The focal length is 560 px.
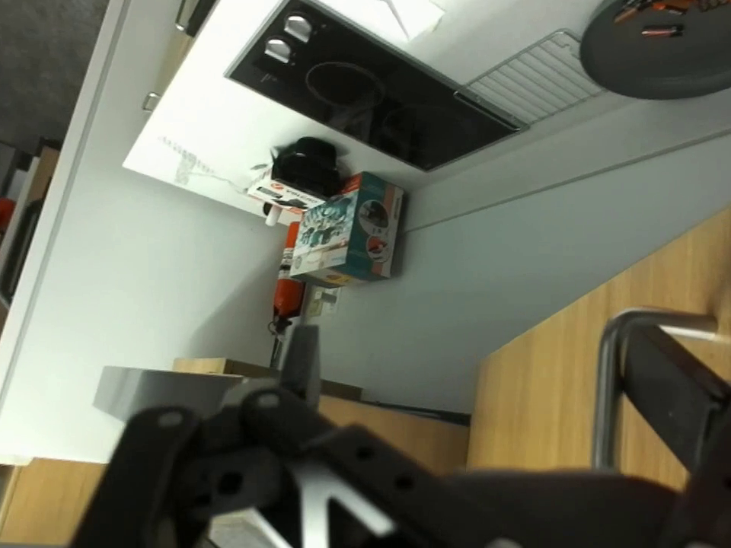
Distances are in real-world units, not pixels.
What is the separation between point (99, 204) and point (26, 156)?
10.381ft

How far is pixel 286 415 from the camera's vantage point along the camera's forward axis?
0.363 feet

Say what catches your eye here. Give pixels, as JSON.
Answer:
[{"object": "cabinet door", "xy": [538, 411]}]

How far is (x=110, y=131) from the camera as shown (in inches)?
67.09

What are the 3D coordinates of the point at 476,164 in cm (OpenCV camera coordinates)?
(24.2, -24.1, 122.5)

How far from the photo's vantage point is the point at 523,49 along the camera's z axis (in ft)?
2.799

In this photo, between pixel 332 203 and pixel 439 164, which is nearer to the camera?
pixel 439 164

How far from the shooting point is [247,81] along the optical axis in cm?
107.1

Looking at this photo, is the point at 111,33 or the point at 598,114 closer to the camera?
the point at 598,114

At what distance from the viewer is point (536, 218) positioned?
1055 mm

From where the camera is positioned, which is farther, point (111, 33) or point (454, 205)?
point (111, 33)

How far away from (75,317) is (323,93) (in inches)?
38.89

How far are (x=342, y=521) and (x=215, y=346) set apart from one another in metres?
1.679

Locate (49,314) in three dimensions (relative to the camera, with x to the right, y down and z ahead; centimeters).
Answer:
(-86.4, 11.2, 151.6)

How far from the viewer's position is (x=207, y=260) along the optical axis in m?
1.739

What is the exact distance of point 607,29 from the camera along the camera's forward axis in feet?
2.515

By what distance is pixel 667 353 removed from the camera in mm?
138

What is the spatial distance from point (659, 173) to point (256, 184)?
94.2 cm
